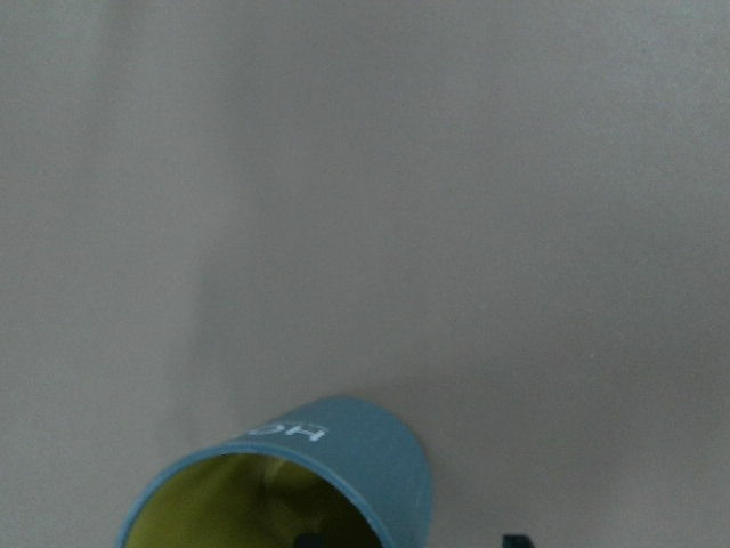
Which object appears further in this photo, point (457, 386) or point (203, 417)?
point (203, 417)

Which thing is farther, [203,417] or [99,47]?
[99,47]

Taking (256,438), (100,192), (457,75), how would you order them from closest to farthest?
1. (256,438)
2. (457,75)
3. (100,192)

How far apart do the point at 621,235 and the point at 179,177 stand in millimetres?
200

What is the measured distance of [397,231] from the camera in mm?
231

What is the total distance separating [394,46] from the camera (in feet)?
0.776

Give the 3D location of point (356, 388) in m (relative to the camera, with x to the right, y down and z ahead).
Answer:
(-0.004, 0.051, 0.230)

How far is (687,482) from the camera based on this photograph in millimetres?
200

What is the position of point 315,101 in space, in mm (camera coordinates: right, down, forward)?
(-23, -79, 243)

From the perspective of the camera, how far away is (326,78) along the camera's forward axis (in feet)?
0.795

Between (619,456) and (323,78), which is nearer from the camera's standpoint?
(619,456)

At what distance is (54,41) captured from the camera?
277 millimetres

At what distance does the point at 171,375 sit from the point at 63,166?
0.403ft

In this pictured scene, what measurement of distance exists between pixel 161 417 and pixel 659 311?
0.223 meters

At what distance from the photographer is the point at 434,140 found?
23.0 centimetres

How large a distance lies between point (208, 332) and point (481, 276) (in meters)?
0.128

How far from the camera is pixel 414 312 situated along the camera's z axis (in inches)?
8.93

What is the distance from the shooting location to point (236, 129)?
25.0 cm

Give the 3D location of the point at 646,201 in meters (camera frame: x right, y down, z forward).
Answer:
(0.112, -0.028, 0.210)

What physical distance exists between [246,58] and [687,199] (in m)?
0.202

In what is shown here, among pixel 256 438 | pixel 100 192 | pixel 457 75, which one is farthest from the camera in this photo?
pixel 100 192

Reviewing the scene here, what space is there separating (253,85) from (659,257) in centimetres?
19.3

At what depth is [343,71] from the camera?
24.1 cm
